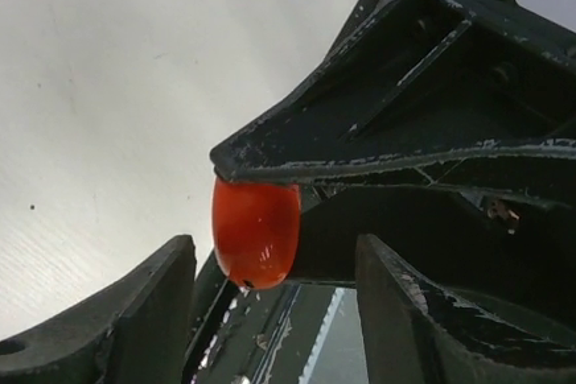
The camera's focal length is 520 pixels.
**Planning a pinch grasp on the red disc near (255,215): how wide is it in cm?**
Approximately 2.6 centimeters.

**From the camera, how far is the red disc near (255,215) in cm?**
Estimated at 14.4 centimeters.

